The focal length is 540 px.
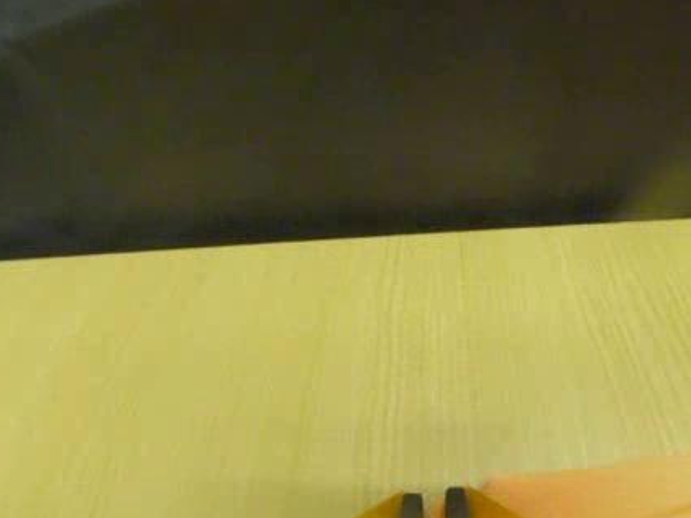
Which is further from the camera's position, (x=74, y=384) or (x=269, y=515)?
(x=74, y=384)

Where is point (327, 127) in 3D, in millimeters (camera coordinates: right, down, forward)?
(-11, -82, 280)

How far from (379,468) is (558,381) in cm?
8.9

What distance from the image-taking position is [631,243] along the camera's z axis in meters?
0.273

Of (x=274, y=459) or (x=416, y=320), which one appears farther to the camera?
(x=416, y=320)

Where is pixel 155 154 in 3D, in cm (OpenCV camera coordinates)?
(-12.0, -7.2, 30.6)

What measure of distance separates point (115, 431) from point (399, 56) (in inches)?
10.02

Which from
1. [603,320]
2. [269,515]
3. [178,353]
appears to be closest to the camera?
[269,515]

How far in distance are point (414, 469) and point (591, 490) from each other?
0.228 ft

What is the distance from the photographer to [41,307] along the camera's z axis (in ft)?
1.047

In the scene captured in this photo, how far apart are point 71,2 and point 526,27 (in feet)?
0.845

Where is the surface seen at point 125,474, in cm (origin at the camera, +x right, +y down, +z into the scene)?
(-10.4, 10.9, 20.6)

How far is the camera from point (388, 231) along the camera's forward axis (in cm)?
31.9

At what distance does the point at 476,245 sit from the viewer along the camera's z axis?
297 mm

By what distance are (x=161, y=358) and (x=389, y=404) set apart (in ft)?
0.415

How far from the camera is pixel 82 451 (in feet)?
0.719

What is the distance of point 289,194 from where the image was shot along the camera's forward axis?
0.312 metres

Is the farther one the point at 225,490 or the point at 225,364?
the point at 225,364

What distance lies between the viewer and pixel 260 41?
0.829 feet

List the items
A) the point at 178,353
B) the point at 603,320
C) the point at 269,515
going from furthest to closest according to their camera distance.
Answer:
the point at 178,353
the point at 603,320
the point at 269,515

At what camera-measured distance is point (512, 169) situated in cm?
28.1

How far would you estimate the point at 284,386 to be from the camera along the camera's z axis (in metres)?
0.237

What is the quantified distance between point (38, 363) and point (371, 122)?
254 mm
